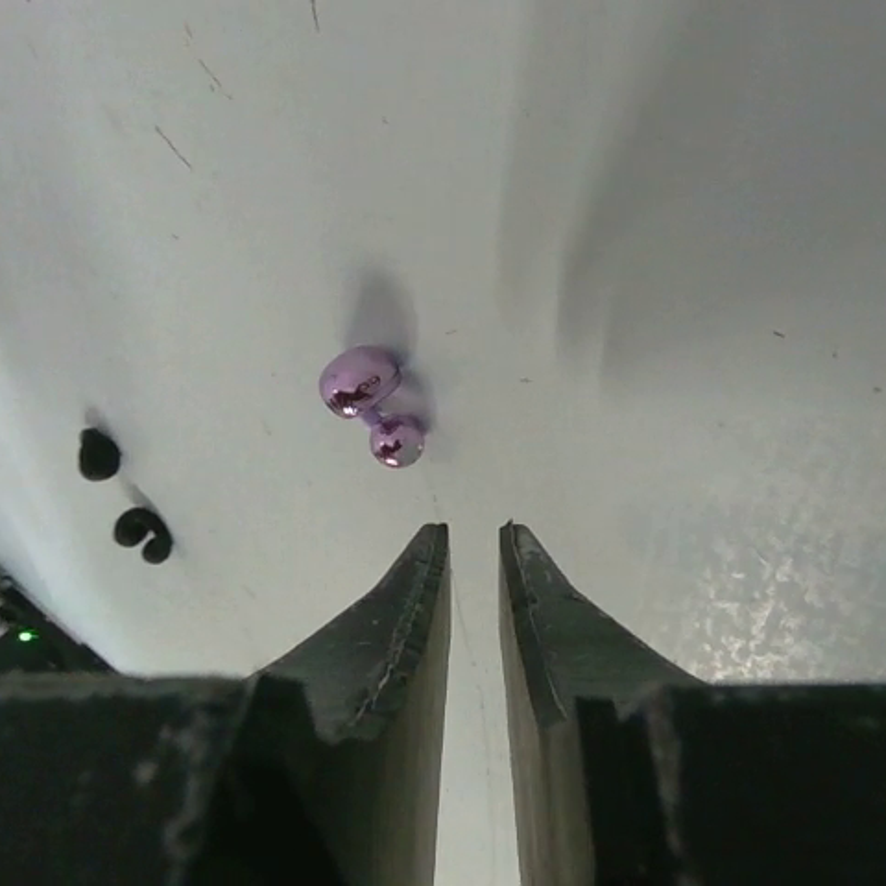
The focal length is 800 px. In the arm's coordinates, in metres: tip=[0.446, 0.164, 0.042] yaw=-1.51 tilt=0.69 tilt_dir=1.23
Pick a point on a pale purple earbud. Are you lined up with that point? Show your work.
Pale purple earbud: at (359, 379)
Where the gripper would land, going straight down: (554, 465)
Gap right in the image ≈ -0.045 m
Gap up in the image ≈ 0.010 m
Image right, in the arm's axes = (cos(yaw), sin(yaw)) = (cos(-1.51), sin(-1.51)) = (0.061, -0.998)
Image up, in the arm's axes = (-sin(yaw), cos(yaw)) = (0.998, 0.061)
Move = gap right × image right + gap up × image up = -0.045 × (0.061, -0.998) + 0.010 × (0.998, 0.061) = (0.007, 0.046) m
Goal = tip + move = (0.446, 0.164) + (0.007, 0.046) = (0.453, 0.210) m
Length of the move = √(0.007² + 0.046²) = 0.047 m
Lined up (within 0.02 m)? 0.047 ≥ 0.02, so no
